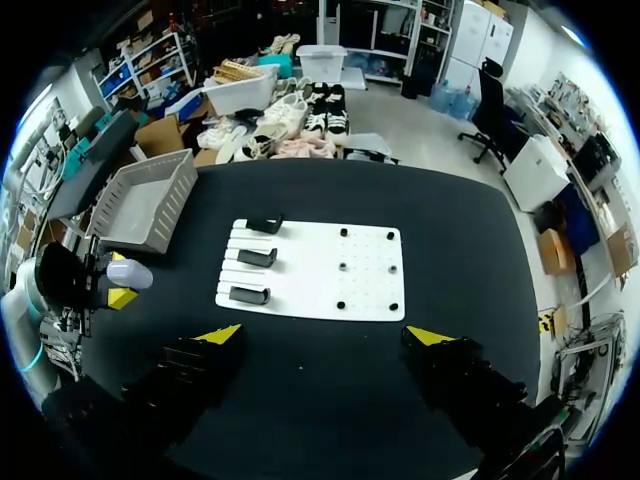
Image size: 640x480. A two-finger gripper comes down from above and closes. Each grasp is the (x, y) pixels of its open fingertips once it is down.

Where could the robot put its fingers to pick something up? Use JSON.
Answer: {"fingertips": [[251, 311], [255, 284]]}

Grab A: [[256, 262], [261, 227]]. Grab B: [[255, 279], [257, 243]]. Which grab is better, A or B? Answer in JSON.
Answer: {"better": "B", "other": "finger_hits_object"}

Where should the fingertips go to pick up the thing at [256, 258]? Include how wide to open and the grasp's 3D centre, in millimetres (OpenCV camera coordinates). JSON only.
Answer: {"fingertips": [[258, 273], [262, 249]], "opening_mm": 41, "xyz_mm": [-101, 16, 324]}

